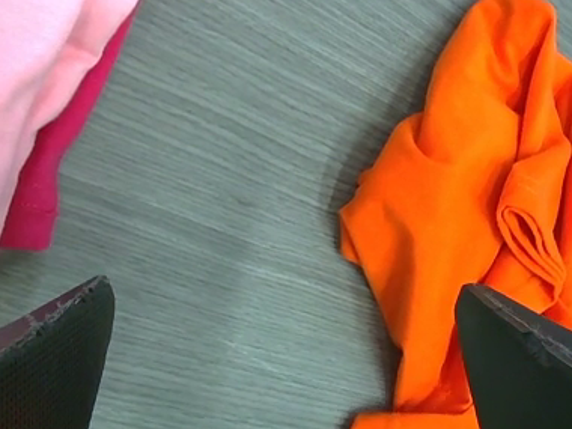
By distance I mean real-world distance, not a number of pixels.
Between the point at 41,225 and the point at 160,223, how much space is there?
4.8 cm

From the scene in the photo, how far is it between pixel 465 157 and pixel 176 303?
14.0 centimetres

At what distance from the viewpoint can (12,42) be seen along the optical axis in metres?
0.160

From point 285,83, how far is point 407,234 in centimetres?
8.5

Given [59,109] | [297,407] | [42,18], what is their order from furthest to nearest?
[297,407]
[59,109]
[42,18]

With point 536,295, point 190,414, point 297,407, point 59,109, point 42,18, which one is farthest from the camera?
point 536,295

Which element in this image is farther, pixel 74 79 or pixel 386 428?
pixel 386 428

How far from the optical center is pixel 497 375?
0.120 m

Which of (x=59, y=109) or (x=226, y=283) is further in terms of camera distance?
(x=226, y=283)

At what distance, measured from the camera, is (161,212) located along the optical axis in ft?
0.759

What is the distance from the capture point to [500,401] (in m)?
0.118

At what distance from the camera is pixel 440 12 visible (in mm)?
311

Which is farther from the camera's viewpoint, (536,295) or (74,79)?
(536,295)

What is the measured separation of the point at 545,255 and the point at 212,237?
0.513 feet

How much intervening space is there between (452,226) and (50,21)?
0.581 feet

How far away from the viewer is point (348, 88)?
27.9 cm

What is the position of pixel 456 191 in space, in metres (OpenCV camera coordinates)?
(0.075, -0.010, 0.258)

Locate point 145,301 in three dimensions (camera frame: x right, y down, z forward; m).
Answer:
(-0.053, 0.033, 0.226)

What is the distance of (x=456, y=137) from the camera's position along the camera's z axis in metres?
0.264

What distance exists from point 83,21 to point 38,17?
0.018 metres

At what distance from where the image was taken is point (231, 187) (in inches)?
9.71

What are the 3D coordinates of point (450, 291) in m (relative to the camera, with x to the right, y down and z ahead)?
(0.075, 0.035, 0.267)

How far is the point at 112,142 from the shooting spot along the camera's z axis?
8.78 inches
